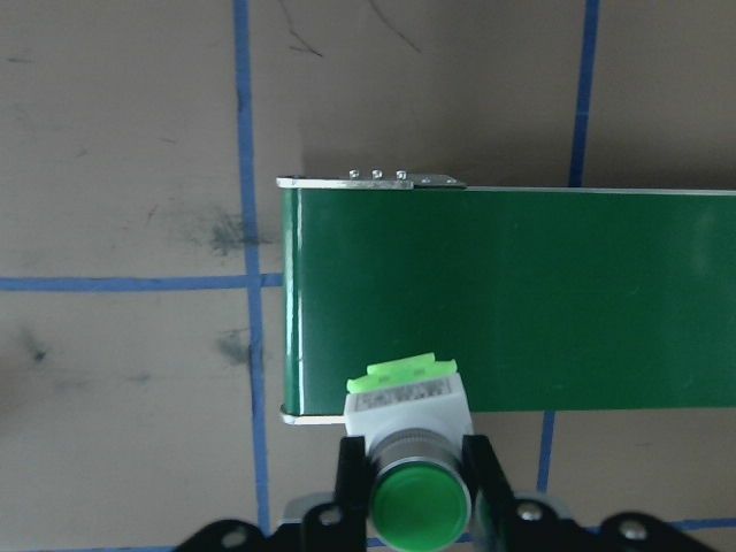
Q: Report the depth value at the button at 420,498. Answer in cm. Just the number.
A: 13.3
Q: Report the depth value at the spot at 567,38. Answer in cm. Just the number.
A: 37.4
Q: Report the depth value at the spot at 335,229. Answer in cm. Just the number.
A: 32.6
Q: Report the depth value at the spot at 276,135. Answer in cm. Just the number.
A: 37.7
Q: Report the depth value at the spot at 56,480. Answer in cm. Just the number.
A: 43.2
